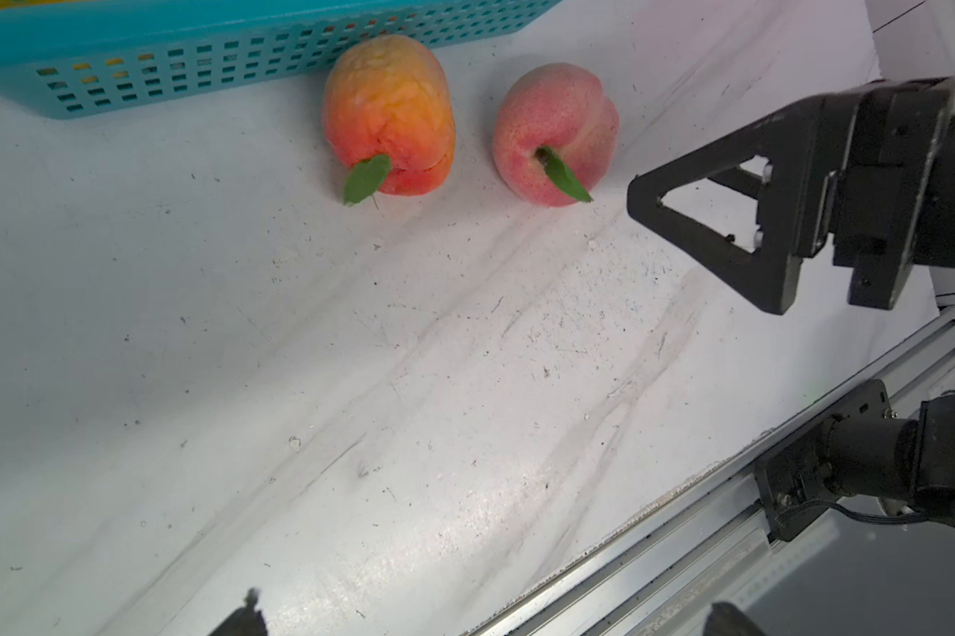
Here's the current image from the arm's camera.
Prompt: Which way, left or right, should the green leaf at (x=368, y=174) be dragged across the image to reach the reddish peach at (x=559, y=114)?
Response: right

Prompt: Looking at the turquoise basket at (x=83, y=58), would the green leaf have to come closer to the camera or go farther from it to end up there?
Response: closer

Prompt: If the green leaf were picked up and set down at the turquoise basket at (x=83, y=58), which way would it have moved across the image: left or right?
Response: left

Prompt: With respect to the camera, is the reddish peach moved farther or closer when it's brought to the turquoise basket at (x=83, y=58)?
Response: closer

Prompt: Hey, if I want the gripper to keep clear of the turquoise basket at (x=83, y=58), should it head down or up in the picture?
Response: down

